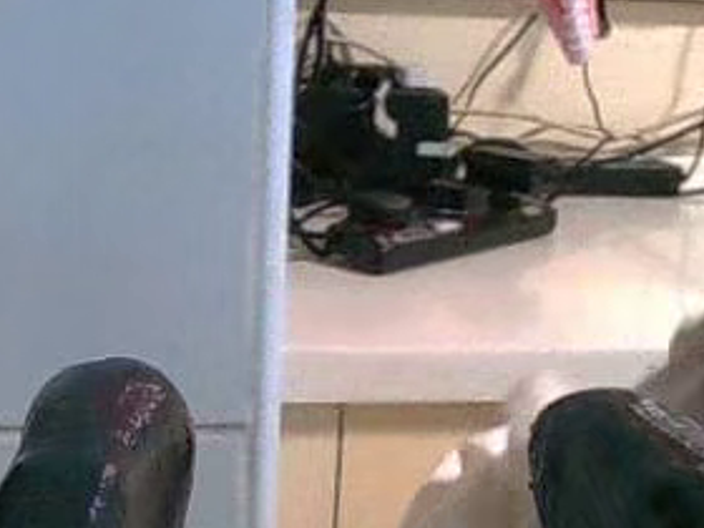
Seen from the camera, the point at (441, 521) lies further off than the point at (634, 506) by about 0.272 metres.
The point at (411, 272) and the point at (604, 428) differ in depth, and the closer of them is the point at (604, 428).
Given the point at (647, 177) and the point at (84, 217), the farther one from the lens is the point at (647, 177).
The scene depth at the point at (690, 174) is 1.169 metres.
The vector from the point at (647, 177) to the point at (441, 521) has a length of 0.835 metres.
The segment joining the point at (690, 174) and the point at (411, 272) has a length of 0.513 metres.
